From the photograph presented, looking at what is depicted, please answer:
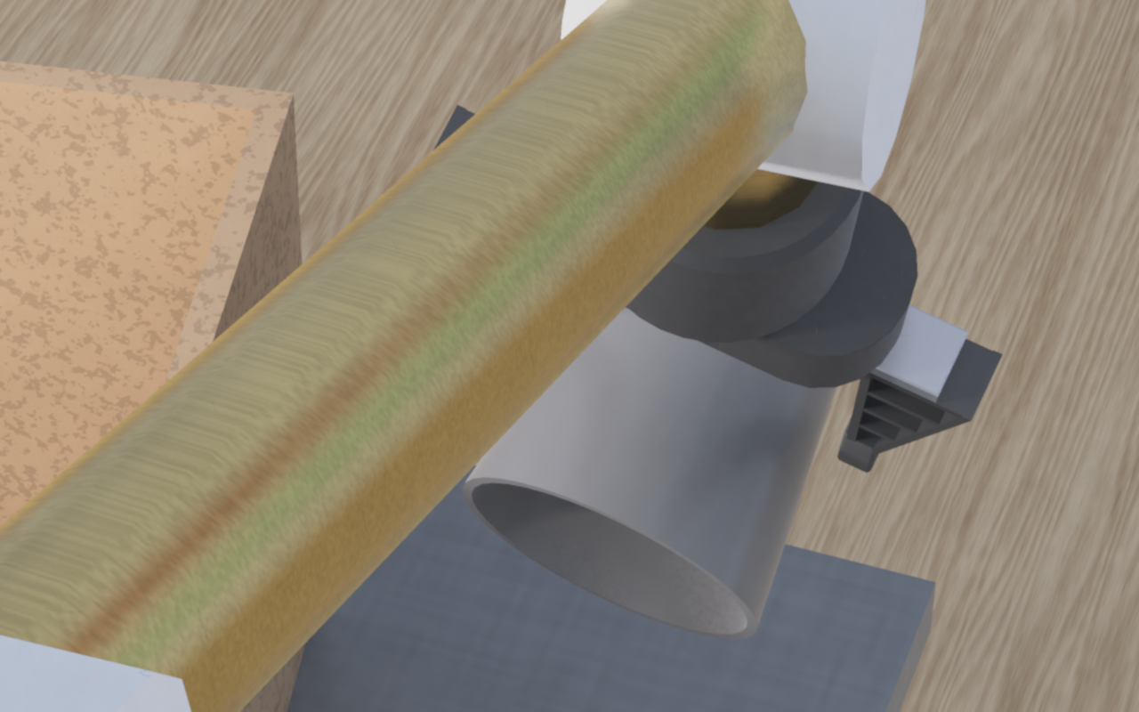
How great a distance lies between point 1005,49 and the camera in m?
2.970

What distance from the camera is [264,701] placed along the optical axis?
1.268 meters

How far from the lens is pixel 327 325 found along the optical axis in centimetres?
67.8

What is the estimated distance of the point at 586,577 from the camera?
1.162 meters

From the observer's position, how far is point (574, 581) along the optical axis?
116.2cm

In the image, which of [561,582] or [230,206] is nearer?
[230,206]

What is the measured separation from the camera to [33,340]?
1.273 m

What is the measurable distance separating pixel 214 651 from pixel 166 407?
0.053 metres

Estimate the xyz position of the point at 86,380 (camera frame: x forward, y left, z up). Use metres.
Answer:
(1.282, 0.154, -0.008)

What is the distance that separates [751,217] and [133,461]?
32.0cm

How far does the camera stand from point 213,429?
2.108 feet

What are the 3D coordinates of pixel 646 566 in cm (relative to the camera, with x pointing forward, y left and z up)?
(116.2, -2.2, -6.1)

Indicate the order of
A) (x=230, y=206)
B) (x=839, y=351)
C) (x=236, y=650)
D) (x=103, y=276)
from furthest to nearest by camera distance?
1. (x=103, y=276)
2. (x=230, y=206)
3. (x=839, y=351)
4. (x=236, y=650)

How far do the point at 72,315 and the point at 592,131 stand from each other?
52.6 cm

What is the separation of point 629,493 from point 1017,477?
1.591 metres

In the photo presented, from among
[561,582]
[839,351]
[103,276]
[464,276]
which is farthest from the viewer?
[561,582]

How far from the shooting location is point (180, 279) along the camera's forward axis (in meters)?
1.244

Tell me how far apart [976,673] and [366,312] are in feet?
6.137

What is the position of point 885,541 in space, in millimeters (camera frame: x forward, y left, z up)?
(2603, -205, -120)

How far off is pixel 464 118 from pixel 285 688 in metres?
0.321

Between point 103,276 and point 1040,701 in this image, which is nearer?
point 103,276

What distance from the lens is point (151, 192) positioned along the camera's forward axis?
122.1 cm
